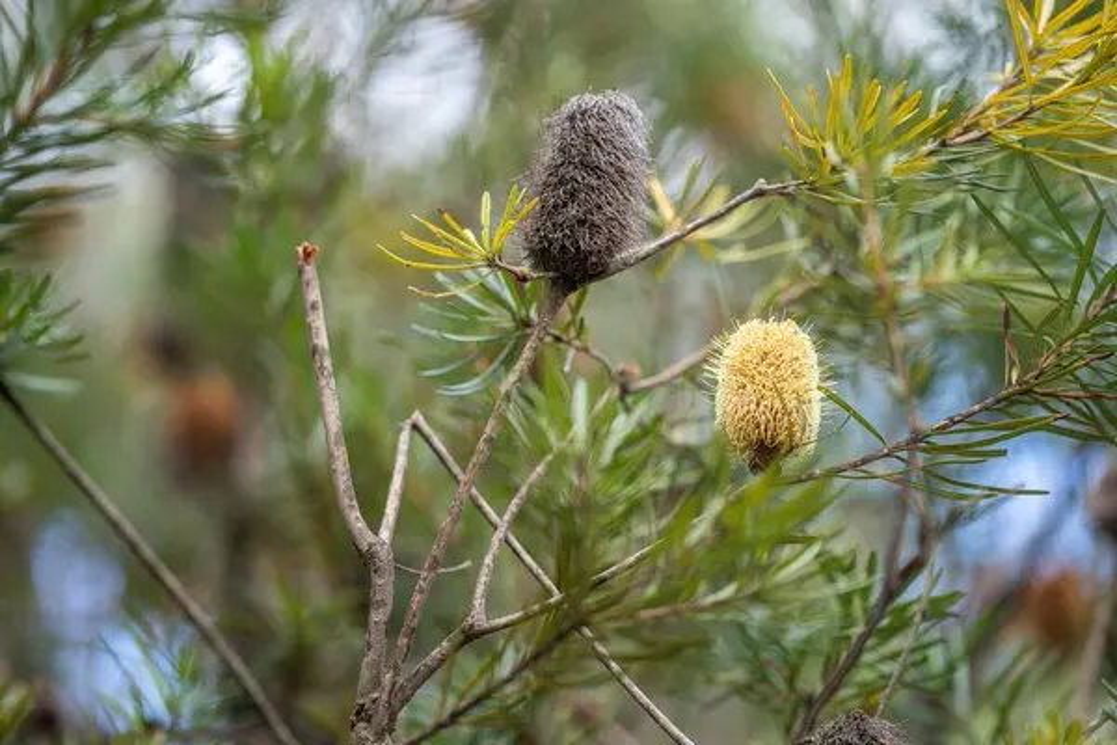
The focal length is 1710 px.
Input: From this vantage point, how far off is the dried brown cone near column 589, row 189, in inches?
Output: 27.5 in.
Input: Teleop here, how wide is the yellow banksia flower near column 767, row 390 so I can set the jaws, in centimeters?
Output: 4.1 cm.
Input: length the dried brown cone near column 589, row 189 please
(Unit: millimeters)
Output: 83 mm.
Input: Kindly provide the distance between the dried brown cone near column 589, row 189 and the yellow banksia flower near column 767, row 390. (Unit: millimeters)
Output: 110 mm.
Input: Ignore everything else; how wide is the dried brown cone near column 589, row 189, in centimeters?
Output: 4.8 cm.
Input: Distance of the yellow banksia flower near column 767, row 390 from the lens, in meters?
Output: 0.677 m.
